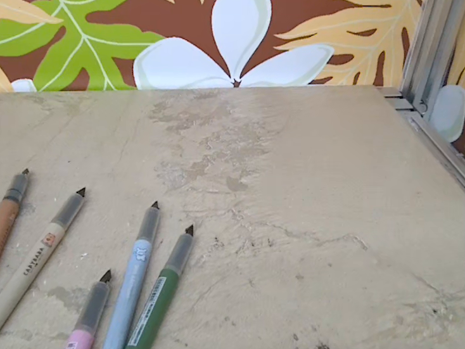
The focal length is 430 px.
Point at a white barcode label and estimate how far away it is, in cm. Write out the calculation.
Location: (159, 284)
Opposite edges: (131, 345), (163, 276)
Apparent size = √((163 − 131)² + (345 − 276)²) = 76 px
Physical size ≈ 4.0 cm
Depth = focal length × physical size / apparent size = 430 × 4.0 / 76 = 22.6 cm
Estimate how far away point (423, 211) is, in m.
0.322
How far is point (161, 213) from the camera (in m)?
0.306
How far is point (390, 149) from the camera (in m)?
0.386
